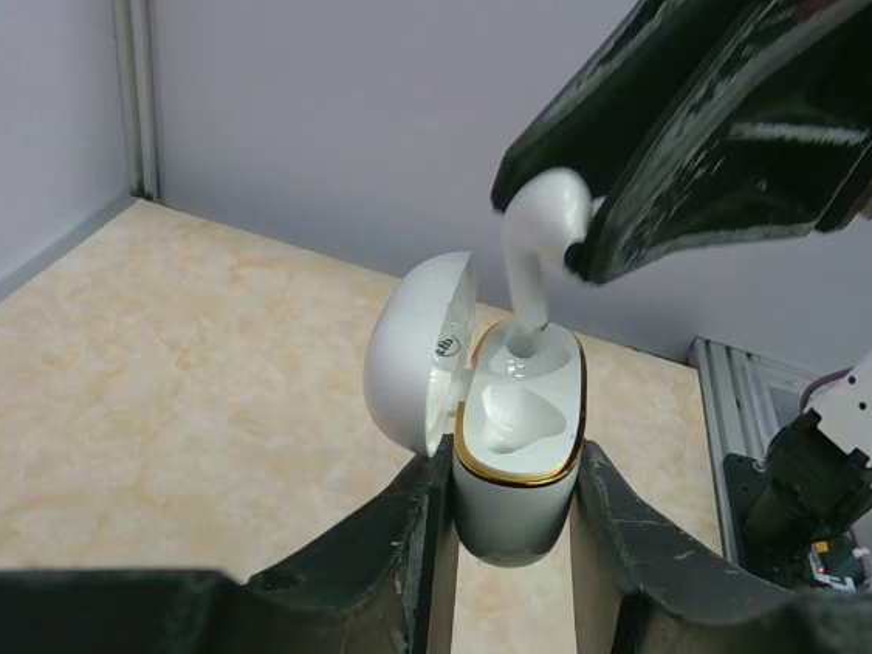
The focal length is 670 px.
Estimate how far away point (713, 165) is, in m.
0.129
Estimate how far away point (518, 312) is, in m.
0.128
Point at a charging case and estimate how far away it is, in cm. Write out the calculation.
Position in the image: (507, 397)
Endpoints: (403, 280), (568, 507)
Apparent span = √((568 − 403)² + (507 − 280)²) = 281 px
True span ≈ 5.2 cm
Distance from the camera = focal length × true span ÷ apparent span = 670 × 5.2 ÷ 281 = 12.4 cm
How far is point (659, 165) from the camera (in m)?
0.112
